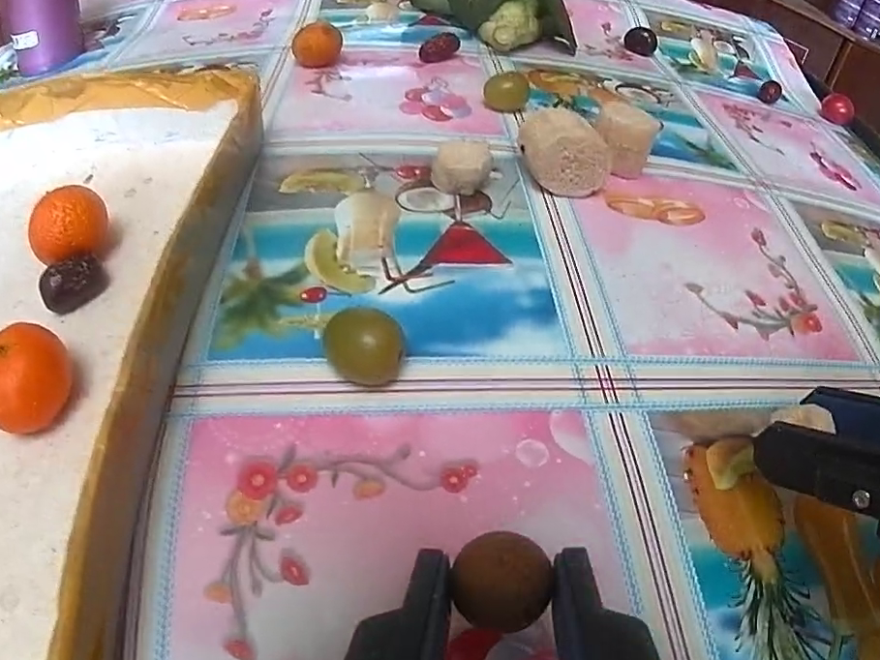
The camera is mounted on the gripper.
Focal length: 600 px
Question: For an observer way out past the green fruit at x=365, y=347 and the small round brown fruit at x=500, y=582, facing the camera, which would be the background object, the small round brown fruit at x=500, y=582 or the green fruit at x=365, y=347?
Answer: the small round brown fruit

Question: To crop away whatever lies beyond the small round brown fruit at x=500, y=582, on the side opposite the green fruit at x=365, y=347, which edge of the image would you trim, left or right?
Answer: right

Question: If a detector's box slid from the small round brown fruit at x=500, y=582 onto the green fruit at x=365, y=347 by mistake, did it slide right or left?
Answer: left

